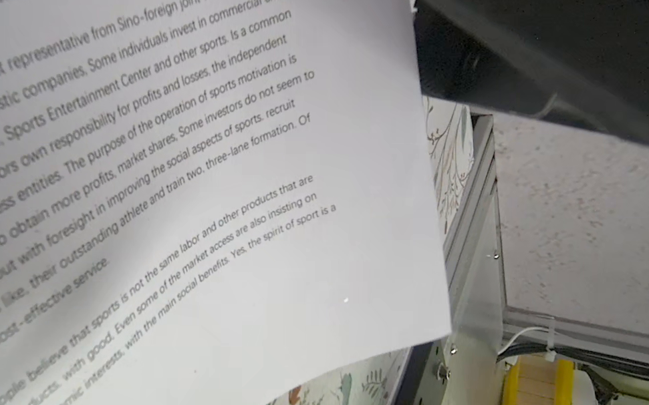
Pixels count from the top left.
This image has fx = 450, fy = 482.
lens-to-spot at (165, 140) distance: 127 millimeters
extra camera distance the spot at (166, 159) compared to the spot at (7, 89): 44 millimeters
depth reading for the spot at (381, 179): 217 millimeters
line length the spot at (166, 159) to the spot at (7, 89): 50 millimeters
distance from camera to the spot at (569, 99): 91 millimeters
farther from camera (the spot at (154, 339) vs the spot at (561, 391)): the spot at (561, 391)
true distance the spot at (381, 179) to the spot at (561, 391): 643 millimeters
